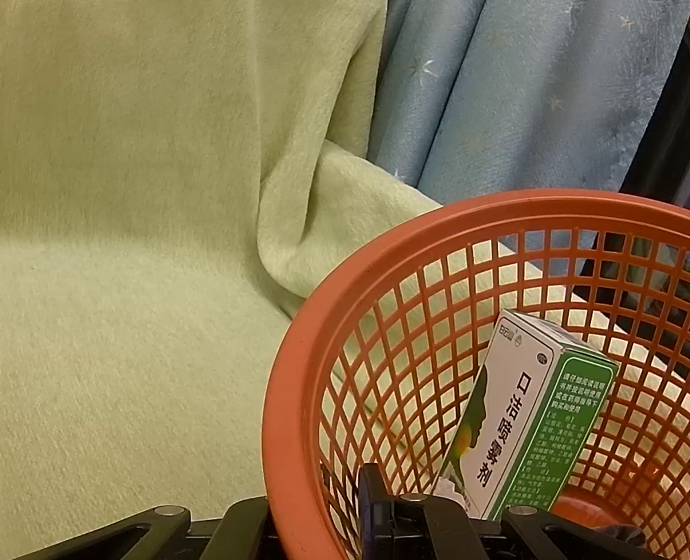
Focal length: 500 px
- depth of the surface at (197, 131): 358 millimetres
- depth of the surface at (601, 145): 389 millimetres
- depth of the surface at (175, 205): 360 millimetres
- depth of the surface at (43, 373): 227 millimetres
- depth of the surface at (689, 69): 363 millimetres
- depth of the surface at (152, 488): 202 millimetres
